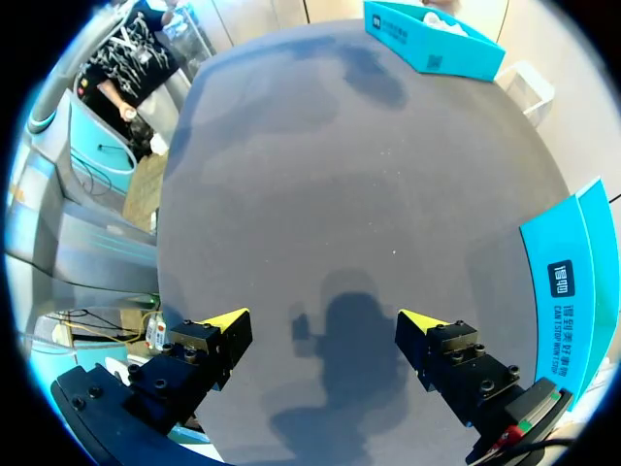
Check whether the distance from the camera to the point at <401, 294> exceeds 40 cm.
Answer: nope
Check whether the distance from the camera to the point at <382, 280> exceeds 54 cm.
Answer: nope
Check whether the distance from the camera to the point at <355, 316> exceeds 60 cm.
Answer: nope
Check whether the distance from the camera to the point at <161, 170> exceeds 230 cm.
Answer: nope
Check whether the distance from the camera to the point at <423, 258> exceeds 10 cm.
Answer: yep
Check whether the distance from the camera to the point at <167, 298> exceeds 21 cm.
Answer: yep
